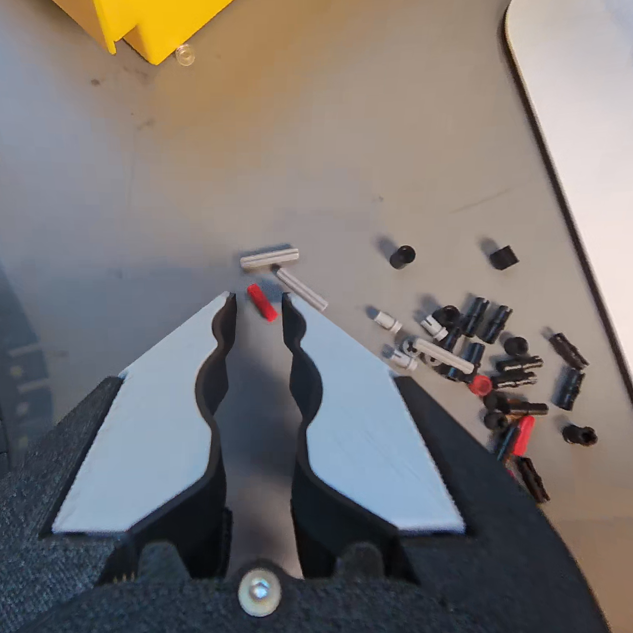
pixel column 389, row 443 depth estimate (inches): 3.1
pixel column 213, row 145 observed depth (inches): 6.4
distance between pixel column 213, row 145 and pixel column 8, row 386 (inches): 4.9
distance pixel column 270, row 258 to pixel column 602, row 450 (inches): 5.9
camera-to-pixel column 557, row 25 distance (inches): 7.7
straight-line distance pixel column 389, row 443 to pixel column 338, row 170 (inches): 5.0
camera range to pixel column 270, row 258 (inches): 6.1
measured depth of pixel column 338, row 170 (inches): 6.7
